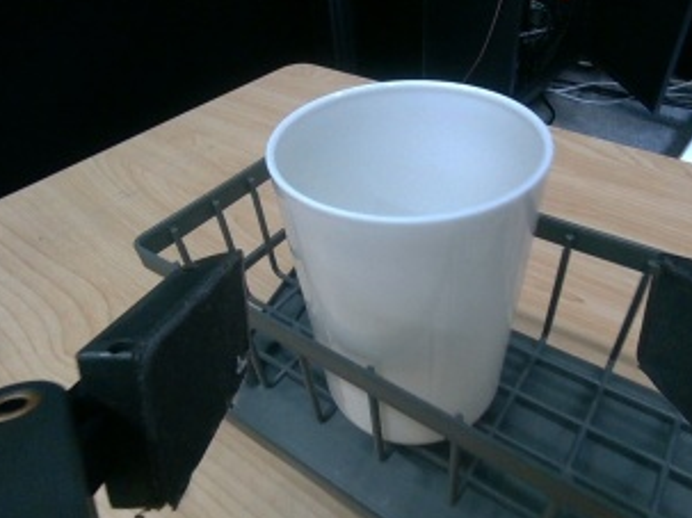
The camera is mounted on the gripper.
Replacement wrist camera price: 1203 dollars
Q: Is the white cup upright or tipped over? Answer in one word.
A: Upright
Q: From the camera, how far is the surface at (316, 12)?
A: 1.340 m
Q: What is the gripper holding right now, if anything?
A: The gripper is not holding anything; its jaws are open.
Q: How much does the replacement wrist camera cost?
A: The replacement wrist camera costs 1203 dollars.
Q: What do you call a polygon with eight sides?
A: An octagon
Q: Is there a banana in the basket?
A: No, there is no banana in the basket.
